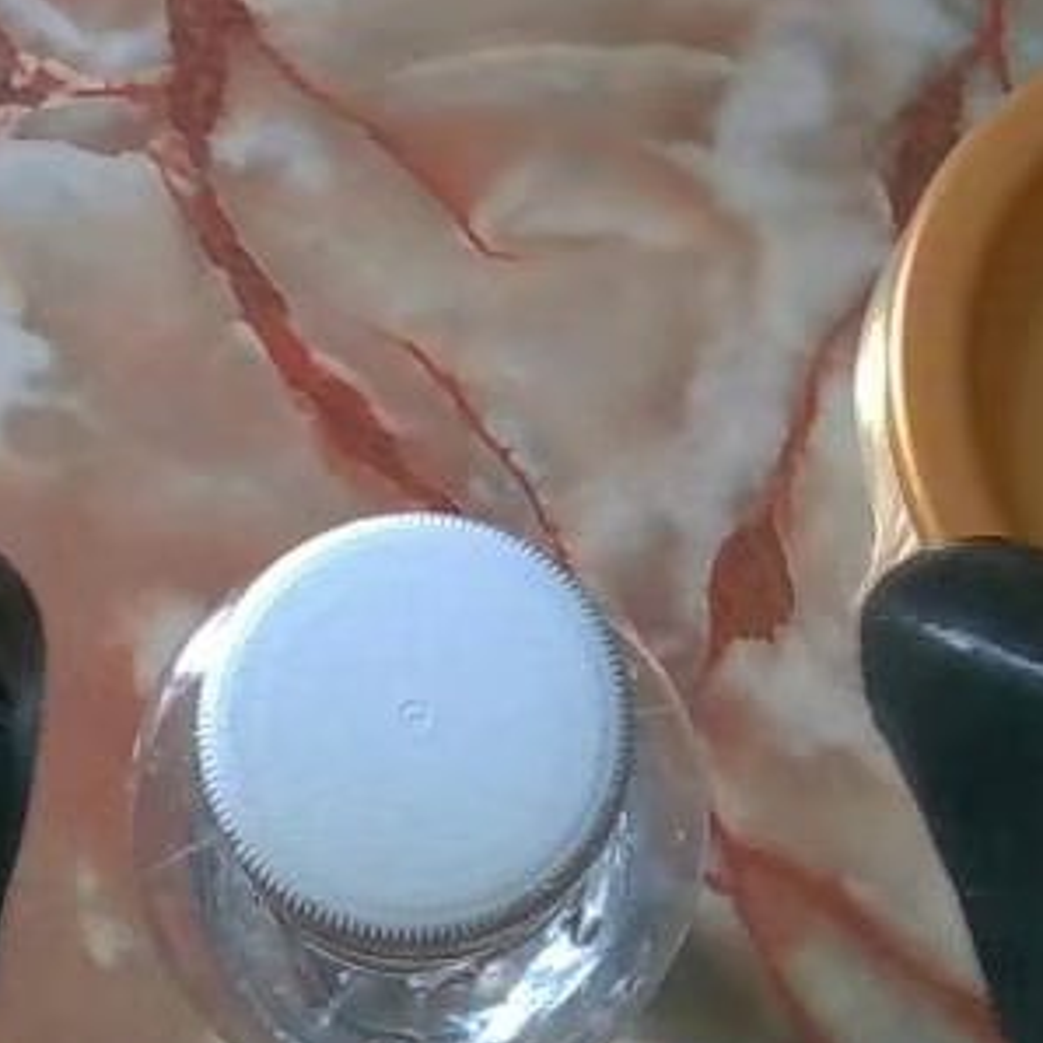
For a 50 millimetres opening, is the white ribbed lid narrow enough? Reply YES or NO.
YES
